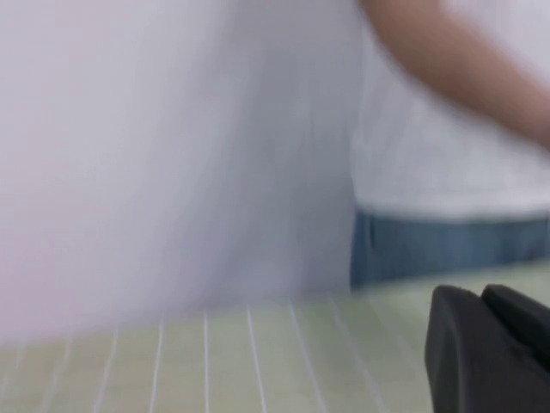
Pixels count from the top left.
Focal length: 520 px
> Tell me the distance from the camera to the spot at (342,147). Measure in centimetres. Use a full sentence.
Measured from the camera, the spot at (342,147) is 64.6 cm away.
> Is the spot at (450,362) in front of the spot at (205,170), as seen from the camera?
Yes
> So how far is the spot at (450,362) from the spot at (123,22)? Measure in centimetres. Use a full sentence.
The actual distance between the spot at (450,362) and the spot at (123,22) is close to 54.5 cm.
